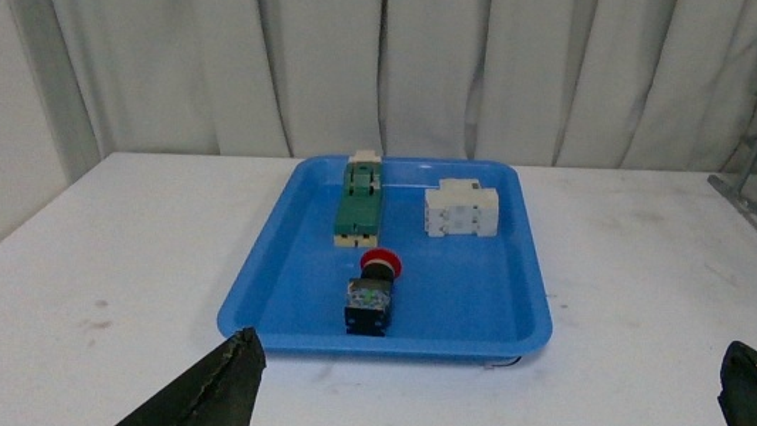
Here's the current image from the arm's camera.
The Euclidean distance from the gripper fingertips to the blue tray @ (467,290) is 428mm.
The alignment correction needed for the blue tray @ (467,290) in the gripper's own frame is 26mm right and 253mm down.
